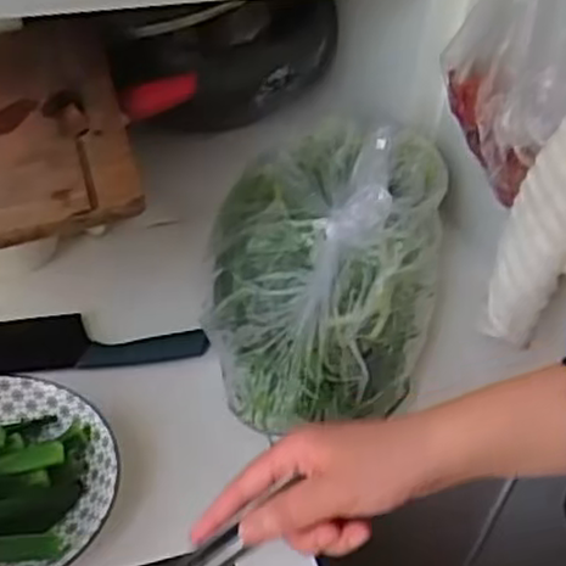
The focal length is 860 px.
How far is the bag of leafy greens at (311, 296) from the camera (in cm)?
81.2
